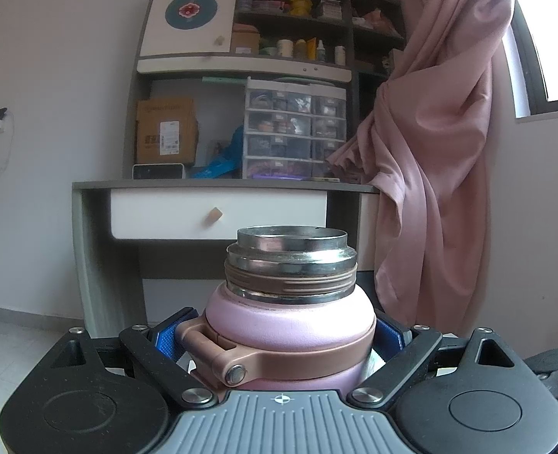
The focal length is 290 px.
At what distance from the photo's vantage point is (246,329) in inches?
3.89

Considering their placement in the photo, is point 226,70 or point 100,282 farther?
point 226,70

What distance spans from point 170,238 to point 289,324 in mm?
698

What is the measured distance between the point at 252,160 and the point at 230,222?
389 mm

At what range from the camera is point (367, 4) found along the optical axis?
109.2 cm

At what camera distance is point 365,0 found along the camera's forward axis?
1069 millimetres

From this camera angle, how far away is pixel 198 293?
137.3 centimetres

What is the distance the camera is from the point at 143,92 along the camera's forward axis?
1.144 metres

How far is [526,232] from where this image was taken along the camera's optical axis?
0.611m

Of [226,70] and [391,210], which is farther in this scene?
[226,70]

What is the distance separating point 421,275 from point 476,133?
18.78 inches

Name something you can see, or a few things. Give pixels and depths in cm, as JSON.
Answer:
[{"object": "pink curtain", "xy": [434, 168], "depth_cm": 80.6}, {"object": "white drawer", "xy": [218, 214], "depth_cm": 72.4}, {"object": "pink flask", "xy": [291, 322], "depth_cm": 9.7}]

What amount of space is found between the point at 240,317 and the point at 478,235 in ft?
3.030

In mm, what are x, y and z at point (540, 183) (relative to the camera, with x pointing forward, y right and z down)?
(557, 721, -130)

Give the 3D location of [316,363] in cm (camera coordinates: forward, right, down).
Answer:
(9.2, 1.2, 4.7)

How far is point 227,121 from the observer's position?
1.297 metres

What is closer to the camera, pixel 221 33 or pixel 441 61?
pixel 441 61

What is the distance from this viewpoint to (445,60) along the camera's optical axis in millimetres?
725
